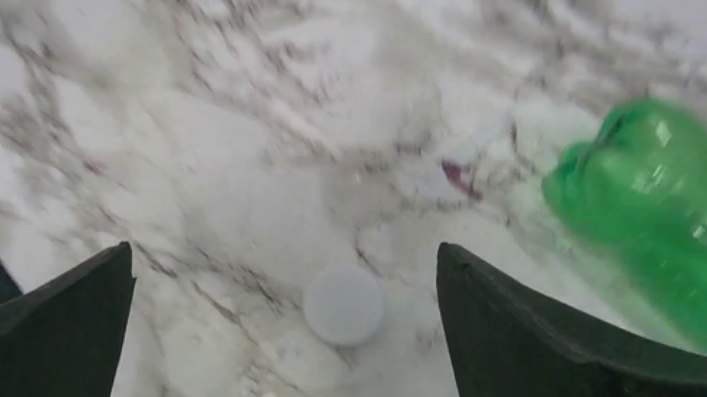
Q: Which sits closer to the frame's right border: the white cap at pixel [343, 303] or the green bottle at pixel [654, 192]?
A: the green bottle
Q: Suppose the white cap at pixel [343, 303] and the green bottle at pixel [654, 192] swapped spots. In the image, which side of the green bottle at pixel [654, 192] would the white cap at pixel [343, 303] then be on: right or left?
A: right
